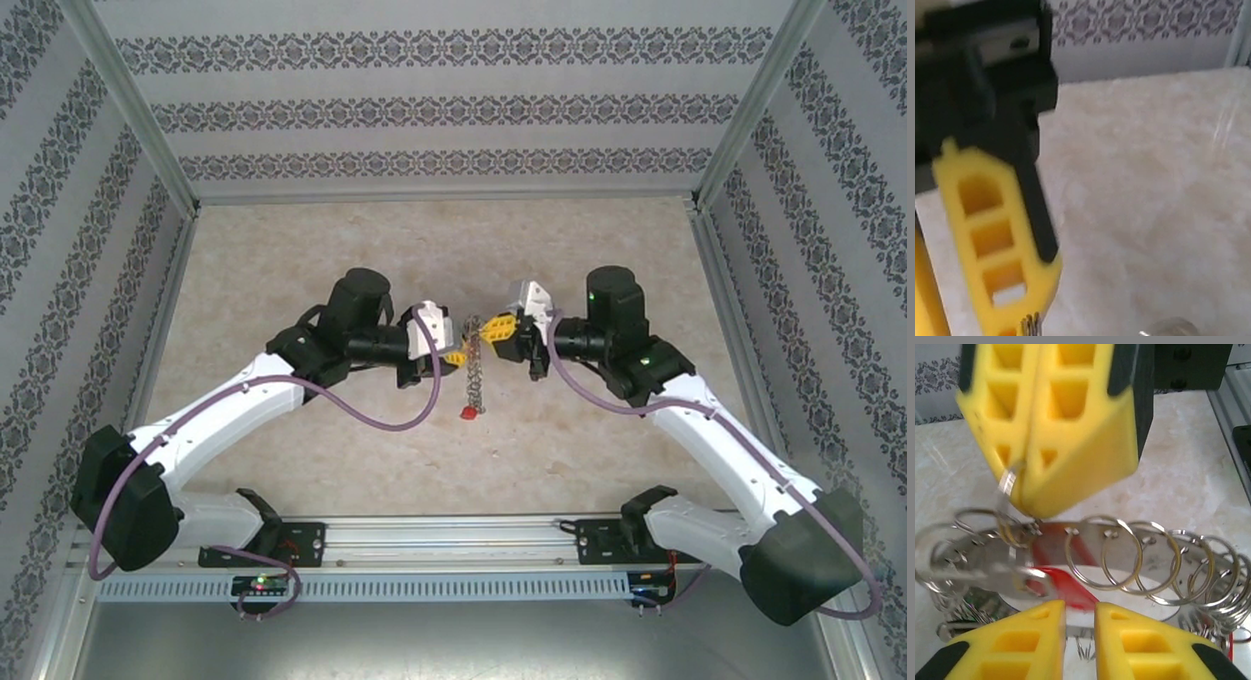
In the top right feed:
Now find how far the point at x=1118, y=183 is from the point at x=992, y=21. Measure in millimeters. Around 441 mm
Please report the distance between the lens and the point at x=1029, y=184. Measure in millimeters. Around 123 mm
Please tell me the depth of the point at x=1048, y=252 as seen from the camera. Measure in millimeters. Around 122 mm
